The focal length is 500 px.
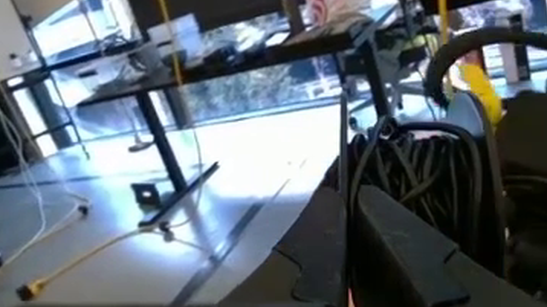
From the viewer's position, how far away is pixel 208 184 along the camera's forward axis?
10.420 ft

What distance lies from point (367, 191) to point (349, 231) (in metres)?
0.014

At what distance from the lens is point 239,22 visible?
336.6 cm

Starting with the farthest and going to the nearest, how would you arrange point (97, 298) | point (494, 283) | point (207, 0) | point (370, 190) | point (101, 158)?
point (101, 158) → point (207, 0) → point (97, 298) → point (370, 190) → point (494, 283)

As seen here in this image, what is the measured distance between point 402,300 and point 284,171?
9.588ft

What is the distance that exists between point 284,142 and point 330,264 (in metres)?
3.337

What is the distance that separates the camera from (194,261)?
7.733 feet

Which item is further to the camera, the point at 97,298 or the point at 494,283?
the point at 97,298

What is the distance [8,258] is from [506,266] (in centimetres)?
339.5

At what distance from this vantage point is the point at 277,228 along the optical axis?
2406 millimetres

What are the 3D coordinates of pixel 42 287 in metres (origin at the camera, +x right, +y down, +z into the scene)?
(-1.171, 0.679, 2.574)

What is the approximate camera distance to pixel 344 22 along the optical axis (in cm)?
205.6

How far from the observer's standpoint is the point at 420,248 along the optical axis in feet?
0.239

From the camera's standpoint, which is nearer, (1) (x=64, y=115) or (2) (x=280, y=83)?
(2) (x=280, y=83)

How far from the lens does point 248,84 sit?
3.789 metres

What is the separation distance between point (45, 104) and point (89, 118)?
0.378 m

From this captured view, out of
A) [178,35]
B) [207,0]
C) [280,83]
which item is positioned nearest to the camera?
[178,35]

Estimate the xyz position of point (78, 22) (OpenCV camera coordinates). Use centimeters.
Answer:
(-148.2, -100.4, 376.7)

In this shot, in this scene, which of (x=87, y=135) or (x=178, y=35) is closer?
(x=178, y=35)

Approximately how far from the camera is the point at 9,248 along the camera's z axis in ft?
10.362

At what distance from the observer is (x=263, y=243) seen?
232.3 centimetres

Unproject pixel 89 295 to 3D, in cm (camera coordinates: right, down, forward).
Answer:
(-85.8, 66.2, 237.1)

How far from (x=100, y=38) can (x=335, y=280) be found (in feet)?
13.076
